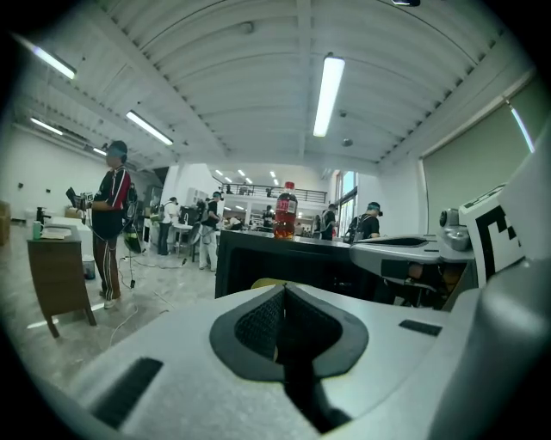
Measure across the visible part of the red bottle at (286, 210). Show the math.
Actual size ≈ 5.5 cm
Edges: (275, 209), (296, 211)
Size in pixels = √((296 − 275)² + (211 − 209)²) = 21 px
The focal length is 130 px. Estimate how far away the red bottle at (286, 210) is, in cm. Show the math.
Distance = focal length × actual size / size in pixels = 130 × 5.5 / 21 = 34.0 cm
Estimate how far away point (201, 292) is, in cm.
156.8
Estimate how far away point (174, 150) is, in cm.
286.9
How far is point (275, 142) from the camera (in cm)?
251.2
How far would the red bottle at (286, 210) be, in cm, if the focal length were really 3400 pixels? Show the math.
Distance = focal length × actual size / size in pixels = 3400 × 5.5 / 21 = 890.5 cm
